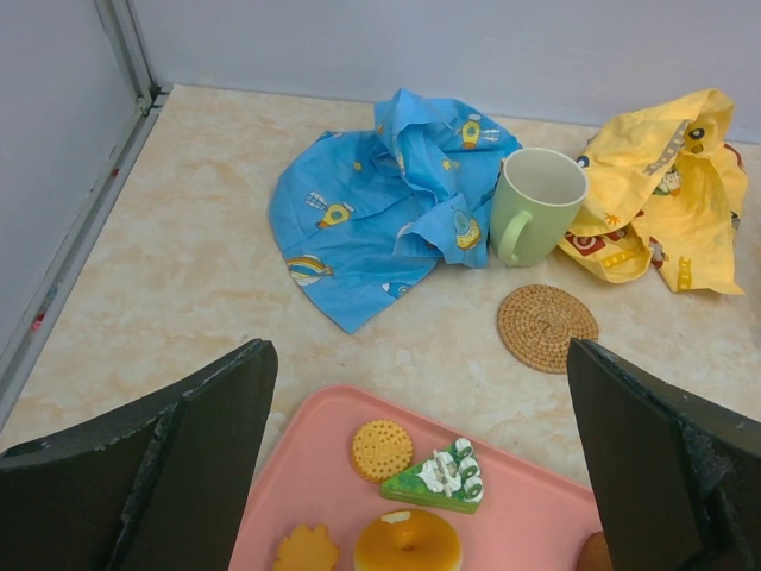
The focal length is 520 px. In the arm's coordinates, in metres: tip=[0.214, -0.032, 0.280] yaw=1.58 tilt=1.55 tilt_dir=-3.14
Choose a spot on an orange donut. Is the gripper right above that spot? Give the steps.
Orange donut: pixel (409, 541)
Going straight down, the gripper lands at: (377, 541)
Gap right in the image ≈ 0.021 m
Gap up in the image ≈ 0.001 m
Image right, in the arm's axes = (cos(yaw), sin(yaw)) = (cos(1.58), sin(1.58)) = (-0.009, 1.000)
Image up, in the arm's axes = (-sin(yaw), cos(yaw)) = (-1.000, -0.009)
Move = gap right × image right + gap up × image up = 0.021 × (-0.009, 1.000) + 0.001 × (-1.000, -0.009) = (-0.001, 0.021) m
Goal = tip + move = (0.214, -0.032) + (-0.001, 0.021) = (0.213, -0.011) m
Length of the move = √((-0.001)² + 0.021²) = 0.021 m
Lined up (within 0.02 m)? 0.021 ≥ 0.02, so no
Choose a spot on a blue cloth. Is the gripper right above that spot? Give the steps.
Blue cloth: pixel (381, 201)
Going straight down, the gripper lands at: (377, 541)
Gap right in the image ≈ -0.012 m
Gap up in the image ≈ 0.335 m
Image right, in the arm's axes = (cos(yaw), sin(yaw)) = (cos(1.58), sin(1.58)) = (-0.009, 1.000)
Image up, in the arm's axes = (-sin(yaw), cos(yaw)) = (-1.000, -0.009)
Move = gap right × image right + gap up × image up = -0.012 × (-0.009, 1.000) + 0.335 × (-1.000, -0.009) = (-0.335, -0.015) m
Goal = tip + move = (0.214, -0.032) + (-0.335, -0.015) = (-0.121, -0.047) m
Length of the move = √((-0.335)² + (-0.015)²) = 0.335 m
Lined up (within 0.02 m)? 0.335 ≥ 0.02, so no
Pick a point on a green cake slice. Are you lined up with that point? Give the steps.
Green cake slice: pixel (441, 482)
Going straight down, the gripper lands at: (377, 541)
Gap right in the image ≈ 0.042 m
Gap up in the image ≈ 0.040 m
Image right, in the arm's axes = (cos(yaw), sin(yaw)) = (cos(1.58), sin(1.58)) = (-0.009, 1.000)
Image up, in the arm's axes = (-sin(yaw), cos(yaw)) = (-1.000, -0.009)
Move = gap right × image right + gap up × image up = 0.042 × (-0.009, 1.000) + 0.040 × (-1.000, -0.009) = (-0.040, 0.042) m
Goal = tip + move = (0.214, -0.032) + (-0.040, 0.042) = (0.174, 0.010) m
Length of the move = √((-0.040)² + 0.042²) = 0.058 m
Lined up (within 0.02 m)? 0.058 ≥ 0.02, so no
